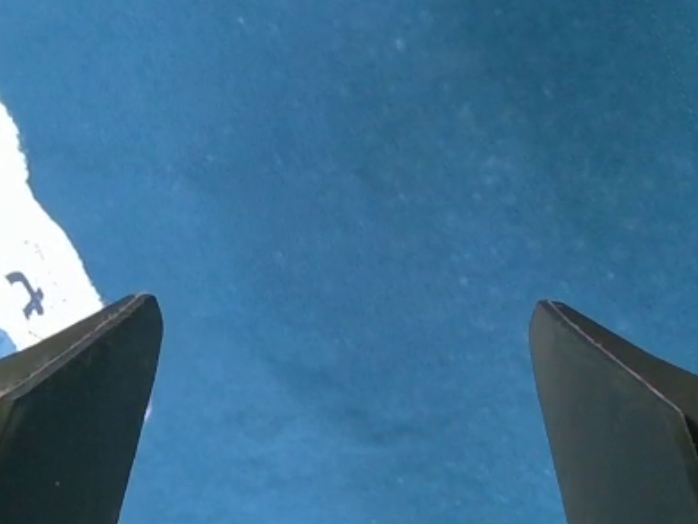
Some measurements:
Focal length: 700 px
Find which of the spot at (503, 492) and the spot at (595, 261) lies farther from the camera.
Answer:
The spot at (503, 492)
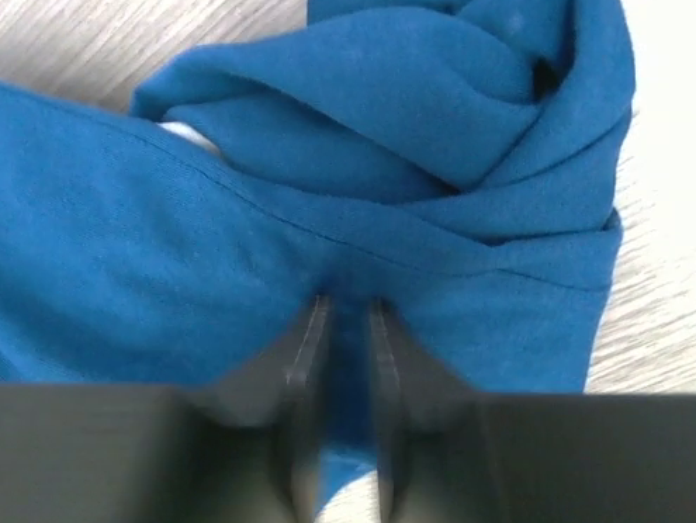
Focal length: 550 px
Find which of the spot at (582, 97) and the spot at (655, 220) lies farther from the camera.
Answer:
The spot at (655, 220)
